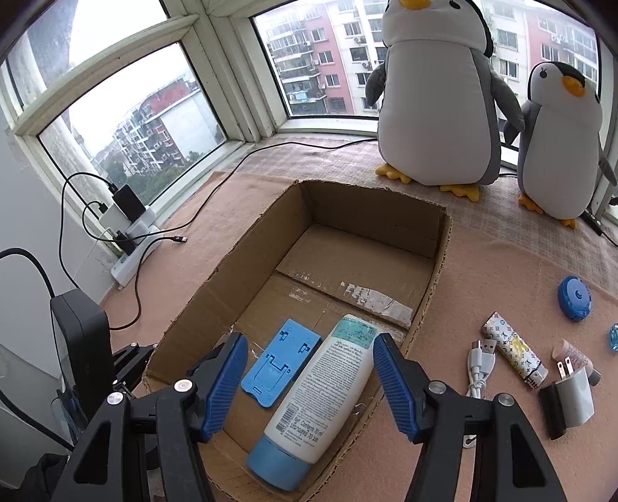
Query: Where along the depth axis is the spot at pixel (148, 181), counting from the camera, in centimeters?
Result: 44.4
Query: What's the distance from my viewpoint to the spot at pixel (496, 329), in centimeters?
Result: 15.8
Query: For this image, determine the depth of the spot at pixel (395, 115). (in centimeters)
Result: 26.8
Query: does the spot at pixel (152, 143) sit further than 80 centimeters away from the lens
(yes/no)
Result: no
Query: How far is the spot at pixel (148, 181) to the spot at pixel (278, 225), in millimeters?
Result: 385
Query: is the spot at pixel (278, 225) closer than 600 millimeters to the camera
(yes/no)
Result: yes
